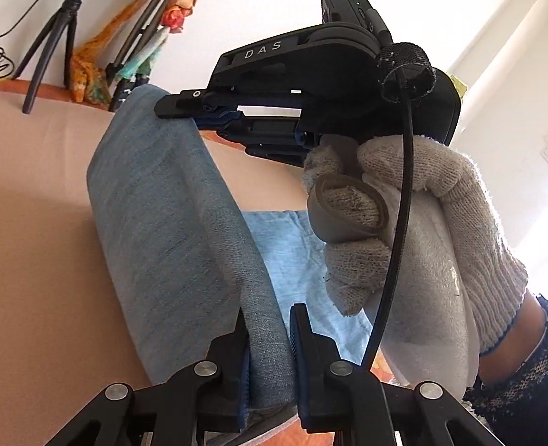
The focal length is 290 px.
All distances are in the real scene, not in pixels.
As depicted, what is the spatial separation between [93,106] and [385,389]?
555 millimetres

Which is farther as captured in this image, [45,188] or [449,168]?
[45,188]

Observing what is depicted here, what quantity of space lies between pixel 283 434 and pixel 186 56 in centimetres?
62.5

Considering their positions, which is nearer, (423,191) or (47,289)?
(423,191)

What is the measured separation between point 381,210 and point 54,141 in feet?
1.271

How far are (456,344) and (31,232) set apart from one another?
307 millimetres

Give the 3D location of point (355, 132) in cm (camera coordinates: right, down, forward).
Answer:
(3.9, -4.4, 13.4)

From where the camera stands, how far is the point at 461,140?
4.443ft

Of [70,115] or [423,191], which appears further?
[70,115]

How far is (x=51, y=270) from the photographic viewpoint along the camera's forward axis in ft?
0.608

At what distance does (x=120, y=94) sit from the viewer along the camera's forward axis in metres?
0.408

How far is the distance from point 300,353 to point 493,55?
157.5 cm

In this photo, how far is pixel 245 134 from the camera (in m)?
0.194

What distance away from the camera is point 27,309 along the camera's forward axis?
14.8cm

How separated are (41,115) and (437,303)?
0.489 meters

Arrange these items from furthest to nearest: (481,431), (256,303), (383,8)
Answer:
1. (383,8)
2. (256,303)
3. (481,431)

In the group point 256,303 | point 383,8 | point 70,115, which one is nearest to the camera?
point 256,303

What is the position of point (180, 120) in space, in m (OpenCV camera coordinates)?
(-0.055, -0.062, 0.161)

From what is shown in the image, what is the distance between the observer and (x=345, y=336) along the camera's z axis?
301 mm

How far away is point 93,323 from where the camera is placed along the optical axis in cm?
18.1

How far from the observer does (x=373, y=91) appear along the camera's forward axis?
120mm

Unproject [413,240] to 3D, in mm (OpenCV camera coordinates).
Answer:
(54, 6, 103)

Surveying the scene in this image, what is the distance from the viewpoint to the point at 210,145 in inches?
23.02
